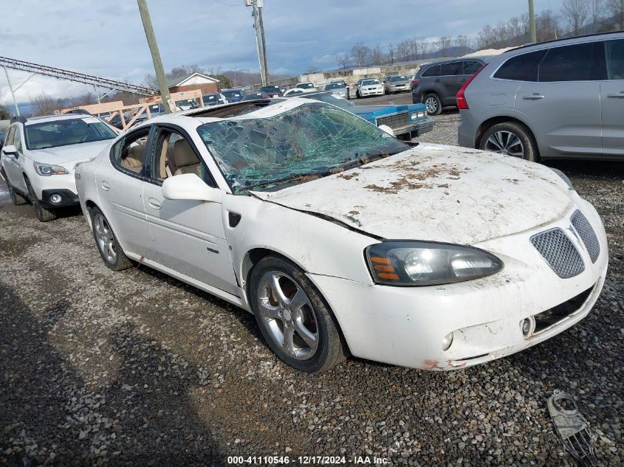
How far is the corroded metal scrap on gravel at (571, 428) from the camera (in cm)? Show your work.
Edges: (555, 389), (595, 466)
True size ≈ 39.7 cm
Size in pixels = √((595 − 555)² + (466 − 389)²) = 87 px
Focal length ≈ 500 px
Distance = focal length × true size ÷ size in pixels = 500 × 39.7 ÷ 87 = 228.2 cm
